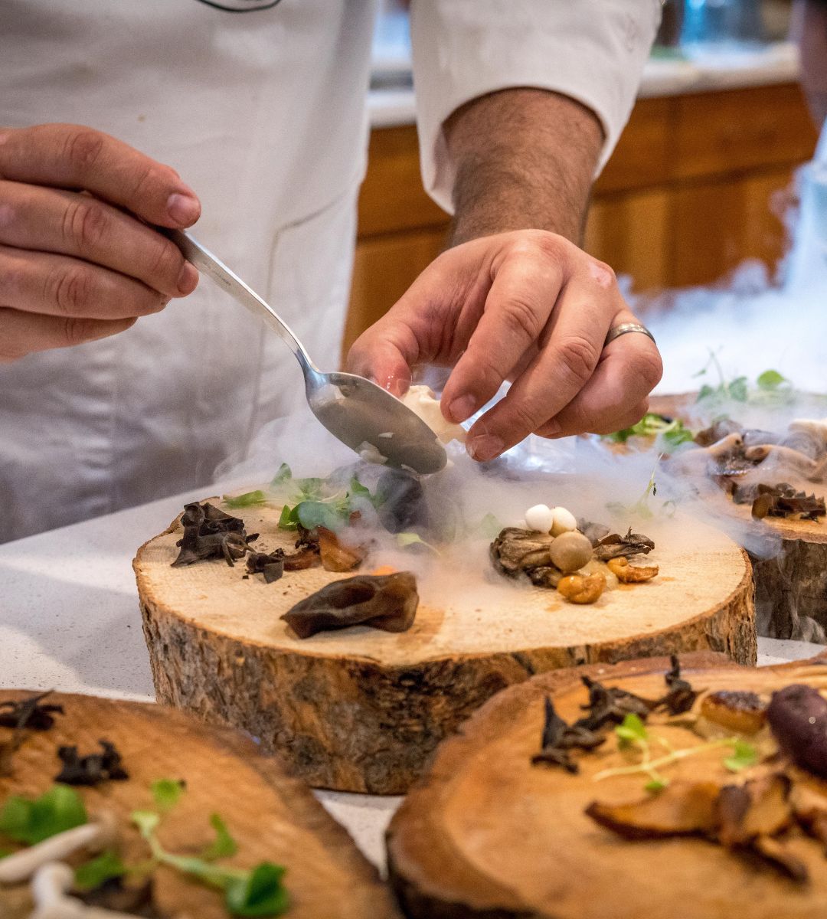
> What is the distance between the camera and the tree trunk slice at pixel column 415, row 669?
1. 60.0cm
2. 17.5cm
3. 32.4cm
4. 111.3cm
1
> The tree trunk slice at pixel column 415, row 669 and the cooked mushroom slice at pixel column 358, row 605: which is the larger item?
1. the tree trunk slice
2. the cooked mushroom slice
1
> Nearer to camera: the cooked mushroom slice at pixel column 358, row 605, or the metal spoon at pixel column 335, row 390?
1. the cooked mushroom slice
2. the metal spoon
1
